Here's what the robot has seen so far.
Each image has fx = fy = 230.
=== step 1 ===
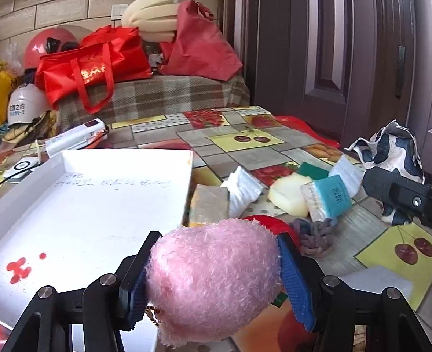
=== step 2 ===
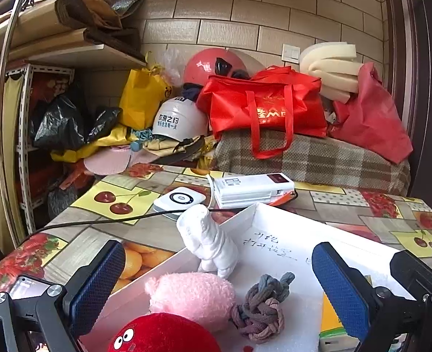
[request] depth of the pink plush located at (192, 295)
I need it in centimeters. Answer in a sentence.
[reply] The pink plush located at (192, 295) has a depth from the camera of 14.6 cm.
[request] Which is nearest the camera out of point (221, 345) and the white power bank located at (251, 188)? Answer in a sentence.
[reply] The nearer to the camera, of point (221, 345) and the white power bank located at (251, 188), is point (221, 345).
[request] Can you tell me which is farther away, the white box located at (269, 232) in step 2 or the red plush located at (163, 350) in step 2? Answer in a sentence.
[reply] Between the white box located at (269, 232) in step 2 and the red plush located at (163, 350) in step 2, the more distant from the lens is the white box.
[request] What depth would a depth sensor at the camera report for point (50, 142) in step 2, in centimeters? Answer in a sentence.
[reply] The depth at point (50, 142) in step 2 is 67.9 cm.
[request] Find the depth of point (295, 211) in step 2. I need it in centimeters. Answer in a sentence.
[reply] Looking through the camera, point (295, 211) in step 2 is about 42.4 cm away.
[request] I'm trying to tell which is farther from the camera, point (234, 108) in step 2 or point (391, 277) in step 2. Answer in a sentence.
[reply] Of point (234, 108) in step 2 and point (391, 277) in step 2, the one sitting further away is point (234, 108) in step 2.
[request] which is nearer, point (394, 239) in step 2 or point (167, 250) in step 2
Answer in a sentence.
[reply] Of point (167, 250) in step 2 and point (394, 239) in step 2, the one nearer the lens is point (167, 250) in step 2.
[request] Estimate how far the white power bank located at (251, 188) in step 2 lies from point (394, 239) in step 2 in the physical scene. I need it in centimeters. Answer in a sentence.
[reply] The distance separating point (394, 239) in step 2 and the white power bank located at (251, 188) in step 2 is roughly 31.1 cm.
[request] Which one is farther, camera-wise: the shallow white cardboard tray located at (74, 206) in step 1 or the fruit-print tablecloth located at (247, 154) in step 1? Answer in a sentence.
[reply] Looking at the shallow white cardboard tray located at (74, 206) in step 1 and the fruit-print tablecloth located at (247, 154) in step 1, the one further back is the fruit-print tablecloth.
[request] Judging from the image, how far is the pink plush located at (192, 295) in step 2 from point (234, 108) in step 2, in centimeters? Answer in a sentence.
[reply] Measured in 3D, the distance from the pink plush located at (192, 295) in step 2 to point (234, 108) in step 2 is 57.4 cm.
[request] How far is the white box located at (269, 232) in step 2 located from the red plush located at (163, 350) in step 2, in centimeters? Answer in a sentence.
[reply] The distance from the white box located at (269, 232) in step 2 to the red plush located at (163, 350) in step 2 is 26.4 cm.
